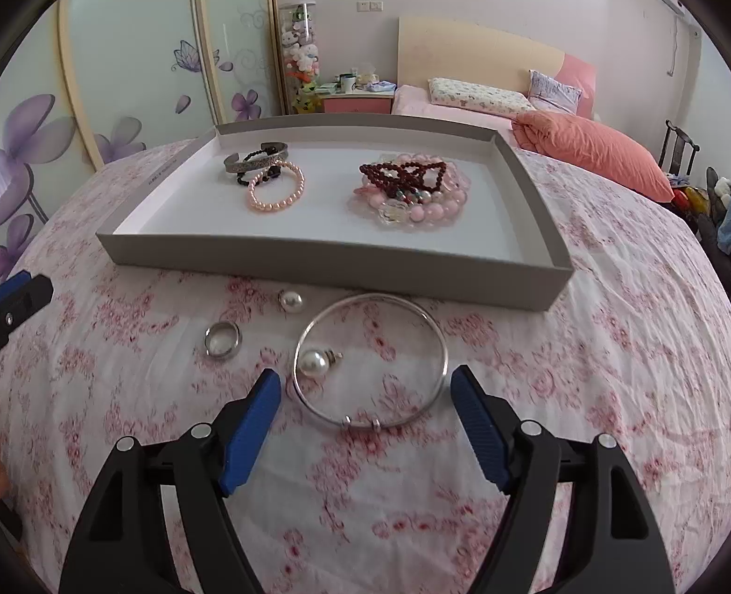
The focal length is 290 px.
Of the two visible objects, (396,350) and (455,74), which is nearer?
(396,350)

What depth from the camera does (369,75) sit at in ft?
5.034

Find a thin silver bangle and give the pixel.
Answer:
(371, 361)

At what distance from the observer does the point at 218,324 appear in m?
0.138

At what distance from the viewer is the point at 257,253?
137mm

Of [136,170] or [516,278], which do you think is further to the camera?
[136,170]

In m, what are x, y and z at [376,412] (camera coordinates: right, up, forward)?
(0.005, -0.048, 0.113)

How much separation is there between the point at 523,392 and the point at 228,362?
0.141 m

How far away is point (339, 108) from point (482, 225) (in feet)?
5.941

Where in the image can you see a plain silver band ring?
(222,338)

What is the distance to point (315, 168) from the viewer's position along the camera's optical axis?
9.34 inches

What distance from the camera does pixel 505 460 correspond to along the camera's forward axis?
0.204 ft

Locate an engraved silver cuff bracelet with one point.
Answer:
(255, 159)

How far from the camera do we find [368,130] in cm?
26.2

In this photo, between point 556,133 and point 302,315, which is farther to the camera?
point 556,133

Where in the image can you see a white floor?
(263,327)

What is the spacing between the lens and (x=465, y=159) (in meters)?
0.250

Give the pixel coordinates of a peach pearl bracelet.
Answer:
(276, 193)

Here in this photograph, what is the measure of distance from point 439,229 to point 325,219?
0.251 feet

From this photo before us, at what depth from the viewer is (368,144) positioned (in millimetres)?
263

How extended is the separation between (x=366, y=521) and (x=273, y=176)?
0.823 feet

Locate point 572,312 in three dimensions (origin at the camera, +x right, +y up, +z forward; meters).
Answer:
(0.124, -0.009, 0.140)

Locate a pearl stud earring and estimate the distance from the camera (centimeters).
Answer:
(313,362), 11.9 centimeters
